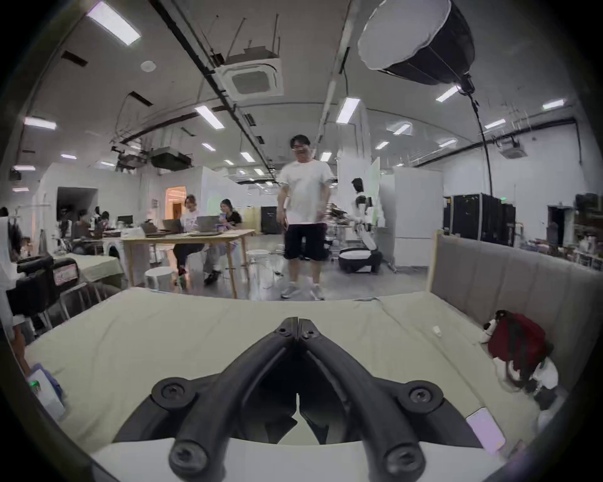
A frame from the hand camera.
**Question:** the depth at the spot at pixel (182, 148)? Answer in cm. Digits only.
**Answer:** 622.2

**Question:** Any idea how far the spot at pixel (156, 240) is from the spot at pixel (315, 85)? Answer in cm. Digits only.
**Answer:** 554.7

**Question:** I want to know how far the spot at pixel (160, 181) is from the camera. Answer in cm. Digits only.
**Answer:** 575.3

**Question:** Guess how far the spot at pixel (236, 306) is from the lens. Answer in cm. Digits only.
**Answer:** 81.8

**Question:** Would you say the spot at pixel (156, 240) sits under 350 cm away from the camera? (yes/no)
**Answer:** yes

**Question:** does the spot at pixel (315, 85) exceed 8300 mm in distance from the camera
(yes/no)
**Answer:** no

